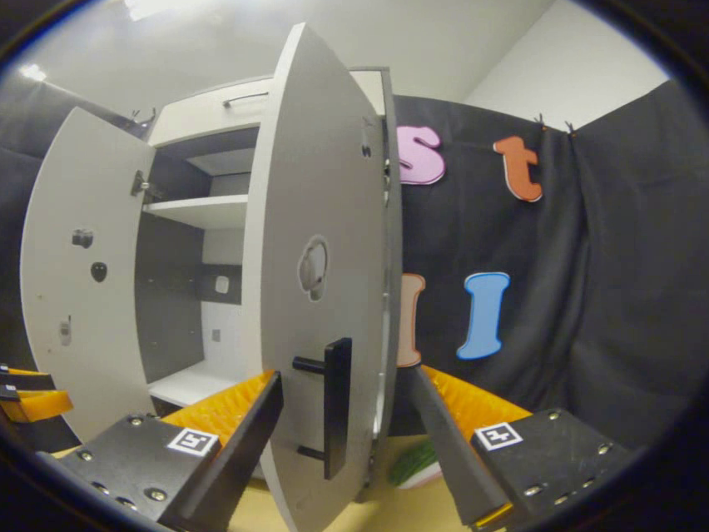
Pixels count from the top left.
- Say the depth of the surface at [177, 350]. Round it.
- 55 centimetres
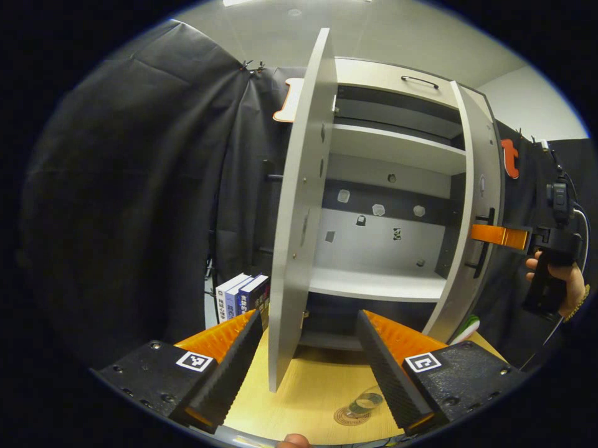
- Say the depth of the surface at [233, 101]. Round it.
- 65 centimetres
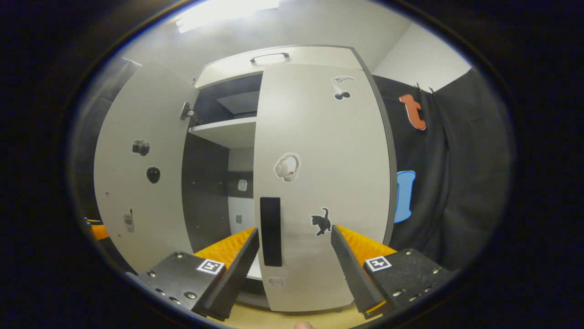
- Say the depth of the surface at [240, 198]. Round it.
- 58 centimetres
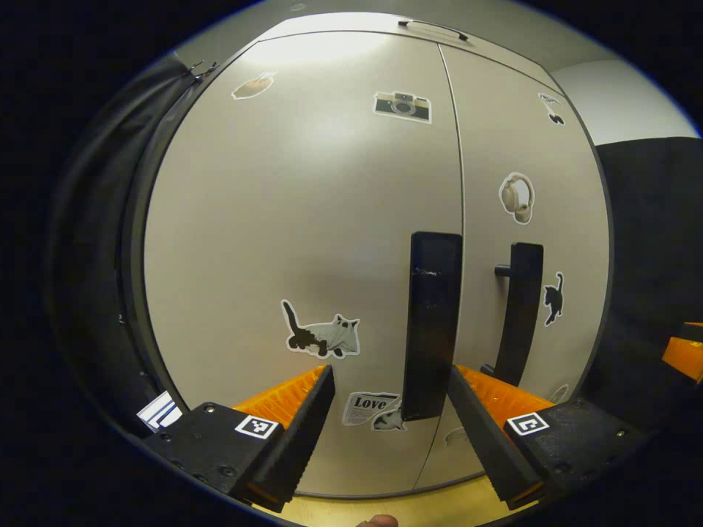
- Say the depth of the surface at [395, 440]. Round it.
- 15 centimetres
